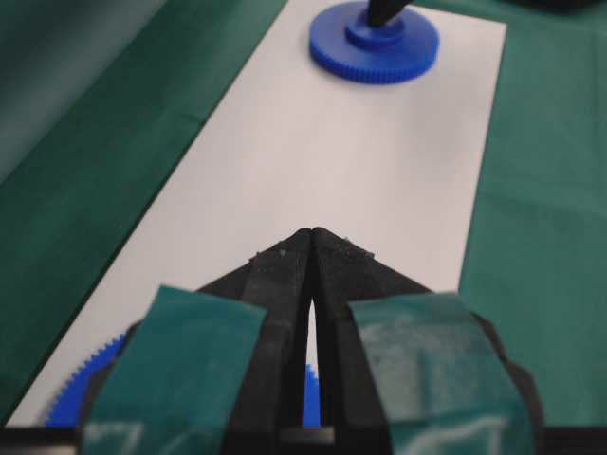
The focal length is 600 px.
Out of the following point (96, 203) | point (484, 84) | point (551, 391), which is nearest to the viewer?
point (551, 391)

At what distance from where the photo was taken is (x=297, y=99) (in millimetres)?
577

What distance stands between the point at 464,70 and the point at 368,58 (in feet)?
0.338

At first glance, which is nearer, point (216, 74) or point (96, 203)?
point (96, 203)

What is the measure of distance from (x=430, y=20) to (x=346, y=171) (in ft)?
0.913

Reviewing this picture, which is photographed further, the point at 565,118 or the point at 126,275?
the point at 565,118

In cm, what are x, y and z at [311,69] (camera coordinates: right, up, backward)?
(1.9, 15.6, -61.1)

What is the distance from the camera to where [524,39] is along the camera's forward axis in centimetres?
67.1

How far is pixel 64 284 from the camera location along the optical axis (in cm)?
42.7

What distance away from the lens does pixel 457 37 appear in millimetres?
661

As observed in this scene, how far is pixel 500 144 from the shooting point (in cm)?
54.3

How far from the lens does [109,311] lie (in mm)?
408

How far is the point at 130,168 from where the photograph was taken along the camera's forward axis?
0.514m

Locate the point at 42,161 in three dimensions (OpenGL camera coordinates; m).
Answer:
(-0.215, 0.053, -0.517)

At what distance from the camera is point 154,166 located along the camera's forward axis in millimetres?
516

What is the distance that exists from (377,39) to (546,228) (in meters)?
0.254

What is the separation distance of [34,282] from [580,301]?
0.390 m

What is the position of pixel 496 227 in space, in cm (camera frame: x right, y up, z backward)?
(16.0, -0.3, -47.4)

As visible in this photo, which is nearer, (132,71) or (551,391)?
(551,391)

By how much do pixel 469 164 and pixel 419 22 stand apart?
20.6 centimetres

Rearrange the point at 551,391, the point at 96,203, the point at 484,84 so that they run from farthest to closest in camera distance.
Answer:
the point at 484,84
the point at 96,203
the point at 551,391

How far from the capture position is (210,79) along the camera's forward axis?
0.608 m

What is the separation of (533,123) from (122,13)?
43.3 cm
